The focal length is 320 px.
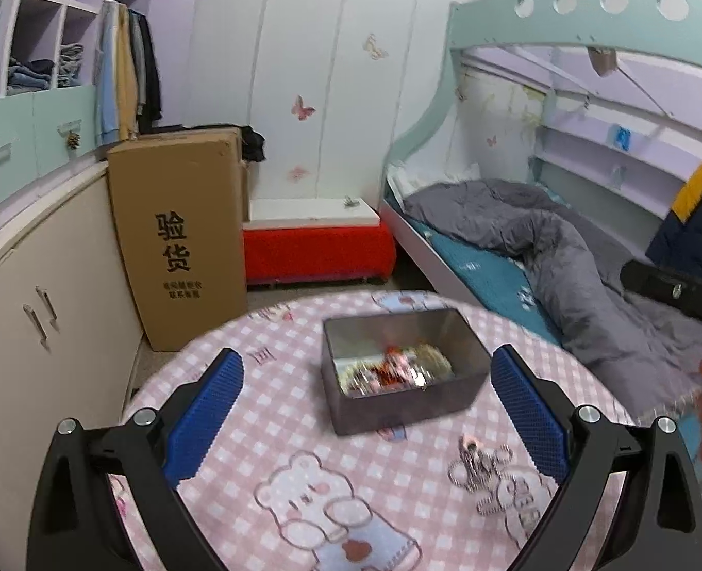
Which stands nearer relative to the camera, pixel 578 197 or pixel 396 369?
pixel 396 369

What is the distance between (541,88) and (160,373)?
2.460 metres

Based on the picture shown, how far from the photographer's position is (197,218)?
0.931 meters

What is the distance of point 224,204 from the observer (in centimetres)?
93.7

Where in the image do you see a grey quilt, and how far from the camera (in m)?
(546, 253), 1.027 m

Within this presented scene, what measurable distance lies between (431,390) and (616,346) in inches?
26.14

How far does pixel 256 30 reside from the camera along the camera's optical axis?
1.131 meters

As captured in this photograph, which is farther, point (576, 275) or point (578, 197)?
point (578, 197)

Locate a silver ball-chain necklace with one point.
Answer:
(479, 469)

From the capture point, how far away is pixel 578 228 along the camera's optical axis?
1.200 meters

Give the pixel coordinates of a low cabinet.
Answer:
(30, 335)

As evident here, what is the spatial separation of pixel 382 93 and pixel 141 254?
140.0cm

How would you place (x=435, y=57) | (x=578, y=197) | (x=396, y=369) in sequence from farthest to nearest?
(x=578, y=197), (x=435, y=57), (x=396, y=369)

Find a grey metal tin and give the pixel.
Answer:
[400,397]

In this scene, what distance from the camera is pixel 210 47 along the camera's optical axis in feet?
3.641

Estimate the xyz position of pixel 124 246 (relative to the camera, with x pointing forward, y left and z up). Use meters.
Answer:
(0.896, 0.787, 0.118)

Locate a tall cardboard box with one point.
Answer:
[180,242]

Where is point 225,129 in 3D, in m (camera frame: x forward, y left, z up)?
(1.047, 0.490, 0.586)

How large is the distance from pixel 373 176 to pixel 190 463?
5.951 ft

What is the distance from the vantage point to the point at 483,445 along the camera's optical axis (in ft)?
0.843

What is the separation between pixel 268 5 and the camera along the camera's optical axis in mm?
1063

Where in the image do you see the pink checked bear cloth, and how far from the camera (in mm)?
(314, 459), 242 mm

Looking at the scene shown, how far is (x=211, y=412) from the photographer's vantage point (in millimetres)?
85
